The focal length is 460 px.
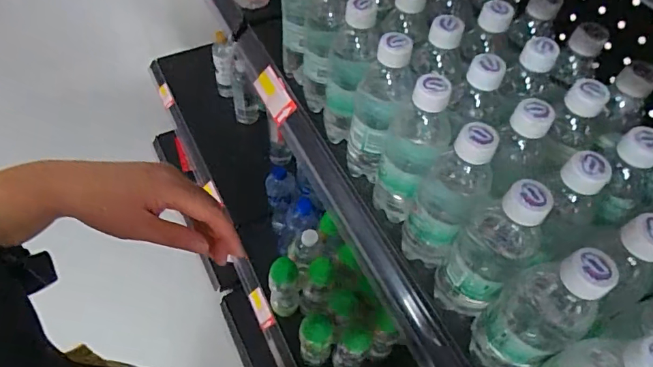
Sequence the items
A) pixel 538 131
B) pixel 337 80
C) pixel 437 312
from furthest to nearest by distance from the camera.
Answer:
1. pixel 337 80
2. pixel 437 312
3. pixel 538 131

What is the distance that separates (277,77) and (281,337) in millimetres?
628

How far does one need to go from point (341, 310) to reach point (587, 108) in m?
0.614

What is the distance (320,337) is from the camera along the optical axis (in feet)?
2.763

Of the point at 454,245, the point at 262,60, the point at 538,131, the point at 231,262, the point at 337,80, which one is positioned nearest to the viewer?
the point at 538,131

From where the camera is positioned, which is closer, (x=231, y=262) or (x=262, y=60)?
(x=262, y=60)

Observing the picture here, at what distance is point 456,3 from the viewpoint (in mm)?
511

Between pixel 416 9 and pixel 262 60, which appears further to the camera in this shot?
pixel 262 60

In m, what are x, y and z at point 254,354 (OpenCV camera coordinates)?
(-0.214, 0.507, 1.375)

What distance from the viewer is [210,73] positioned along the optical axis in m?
1.486

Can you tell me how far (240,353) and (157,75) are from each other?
98.2 centimetres

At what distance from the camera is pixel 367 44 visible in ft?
1.643

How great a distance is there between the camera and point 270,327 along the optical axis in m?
1.052

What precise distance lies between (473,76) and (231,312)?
1214 millimetres

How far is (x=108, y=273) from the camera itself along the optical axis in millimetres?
1481

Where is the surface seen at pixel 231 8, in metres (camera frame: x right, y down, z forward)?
(-0.164, -0.301, 0.797)

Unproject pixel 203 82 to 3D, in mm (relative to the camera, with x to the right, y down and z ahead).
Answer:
(-404, -330, 1520)

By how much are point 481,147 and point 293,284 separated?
0.653 metres

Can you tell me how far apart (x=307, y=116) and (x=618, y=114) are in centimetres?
35.9

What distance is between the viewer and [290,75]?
0.674 meters

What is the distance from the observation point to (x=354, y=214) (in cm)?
56.4

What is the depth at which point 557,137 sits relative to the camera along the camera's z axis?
0.440 meters

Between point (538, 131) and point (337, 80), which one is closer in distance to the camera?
point (538, 131)
